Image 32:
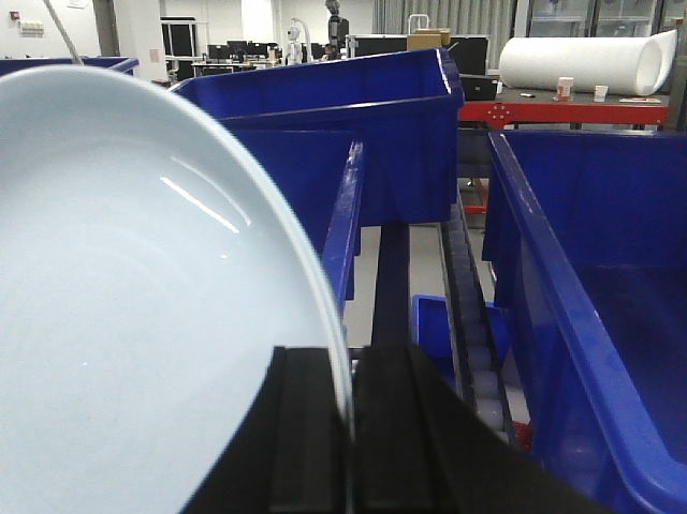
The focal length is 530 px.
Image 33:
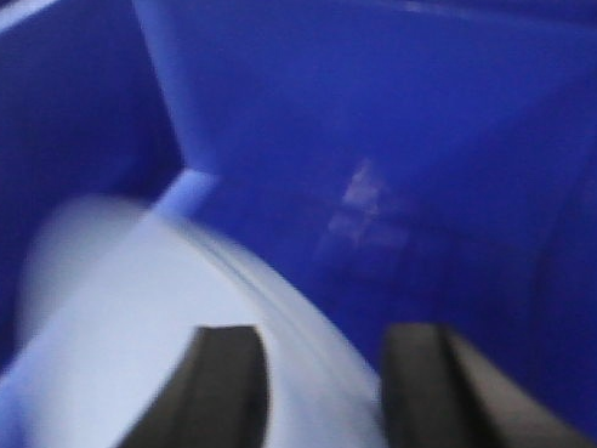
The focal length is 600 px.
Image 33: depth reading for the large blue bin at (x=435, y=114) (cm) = 38
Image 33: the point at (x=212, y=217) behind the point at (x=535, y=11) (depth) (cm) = 12
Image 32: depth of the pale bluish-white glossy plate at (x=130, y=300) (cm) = 15
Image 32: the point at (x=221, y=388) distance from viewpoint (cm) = 15
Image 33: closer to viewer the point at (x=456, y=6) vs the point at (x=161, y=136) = point at (x=456, y=6)
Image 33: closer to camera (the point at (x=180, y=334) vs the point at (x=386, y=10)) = point at (x=180, y=334)
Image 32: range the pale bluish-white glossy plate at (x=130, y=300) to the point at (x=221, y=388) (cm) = 4
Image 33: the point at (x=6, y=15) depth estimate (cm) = 35
